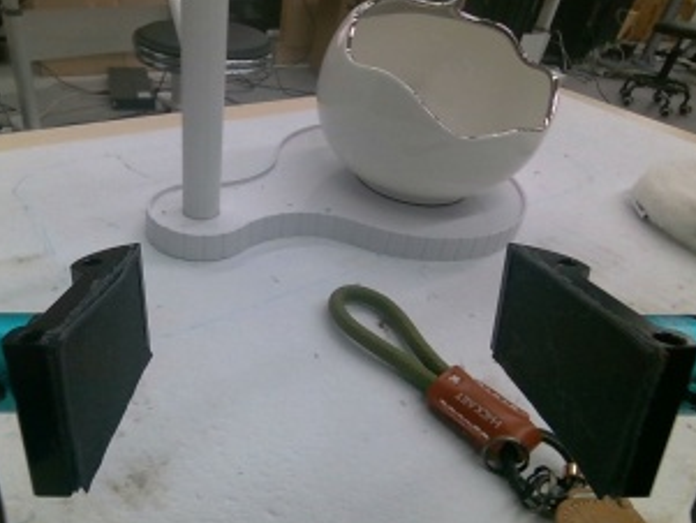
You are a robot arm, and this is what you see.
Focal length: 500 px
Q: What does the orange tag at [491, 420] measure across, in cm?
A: My estimate is 2.1 cm.
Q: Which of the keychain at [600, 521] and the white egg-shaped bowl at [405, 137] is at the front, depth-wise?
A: The keychain, it seems.
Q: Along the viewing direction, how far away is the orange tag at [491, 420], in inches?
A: The depth is 7.1 in.
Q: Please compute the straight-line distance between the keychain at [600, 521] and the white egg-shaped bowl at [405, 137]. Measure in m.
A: Best guess: 0.181 m.
